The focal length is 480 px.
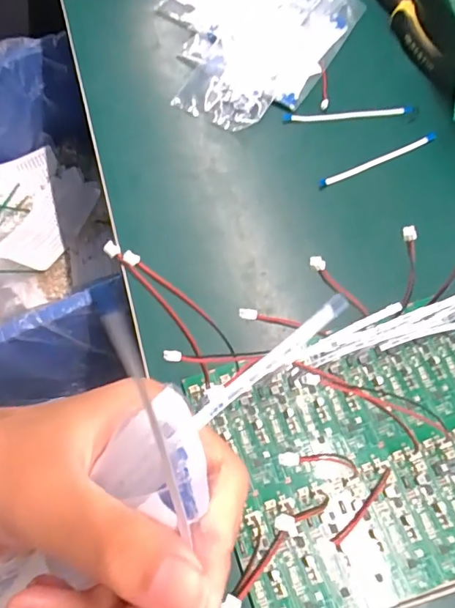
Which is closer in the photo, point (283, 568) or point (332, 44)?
point (283, 568)

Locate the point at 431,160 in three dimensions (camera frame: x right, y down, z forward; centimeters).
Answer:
(17.5, -12.4, 41.3)

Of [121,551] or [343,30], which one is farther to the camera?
[343,30]

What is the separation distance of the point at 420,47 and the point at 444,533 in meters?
0.41

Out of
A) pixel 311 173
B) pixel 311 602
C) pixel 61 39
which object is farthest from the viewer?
pixel 61 39

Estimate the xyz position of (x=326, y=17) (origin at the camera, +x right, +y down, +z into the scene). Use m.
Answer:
(0.096, -0.277, 0.464)

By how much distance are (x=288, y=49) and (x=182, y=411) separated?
1.338ft

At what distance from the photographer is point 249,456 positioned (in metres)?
0.31

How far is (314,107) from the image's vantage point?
43.1 cm

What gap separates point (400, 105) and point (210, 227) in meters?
0.21

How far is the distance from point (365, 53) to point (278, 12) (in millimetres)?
91

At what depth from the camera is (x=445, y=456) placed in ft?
1.01

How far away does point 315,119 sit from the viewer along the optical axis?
0.43 m

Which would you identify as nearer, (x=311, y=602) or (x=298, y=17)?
(x=311, y=602)

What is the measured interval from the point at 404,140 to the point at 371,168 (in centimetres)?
4.5

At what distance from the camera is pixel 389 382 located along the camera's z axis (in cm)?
33.1

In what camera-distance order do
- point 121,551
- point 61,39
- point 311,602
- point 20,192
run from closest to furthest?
1. point 121,551
2. point 311,602
3. point 61,39
4. point 20,192

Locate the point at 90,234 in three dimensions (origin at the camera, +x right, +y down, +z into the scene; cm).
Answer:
(-21.1, -10.7, 73.6)

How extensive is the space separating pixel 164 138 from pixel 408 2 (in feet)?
0.90

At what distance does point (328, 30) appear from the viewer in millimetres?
462

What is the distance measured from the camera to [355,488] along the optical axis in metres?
0.30

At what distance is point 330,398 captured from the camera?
326 mm

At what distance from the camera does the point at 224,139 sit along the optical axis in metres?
0.41
